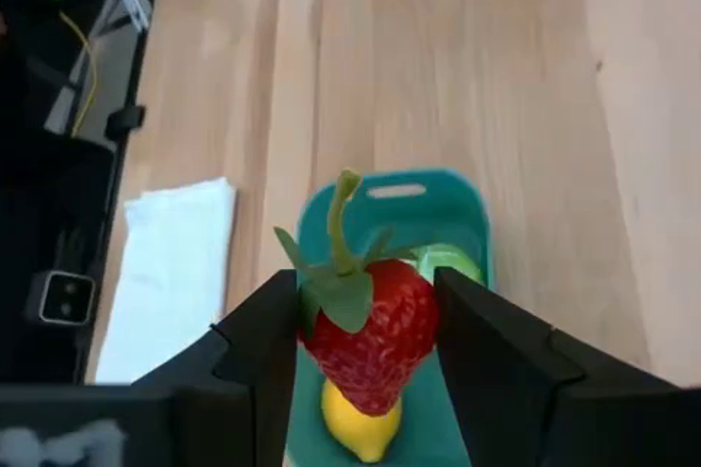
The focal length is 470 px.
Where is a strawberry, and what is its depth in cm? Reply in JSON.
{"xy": [370, 313], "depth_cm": 9.1}
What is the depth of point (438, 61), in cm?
32.4
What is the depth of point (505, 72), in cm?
29.7
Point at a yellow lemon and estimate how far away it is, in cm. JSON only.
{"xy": [361, 431], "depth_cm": 23.3}
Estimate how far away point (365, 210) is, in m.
0.283
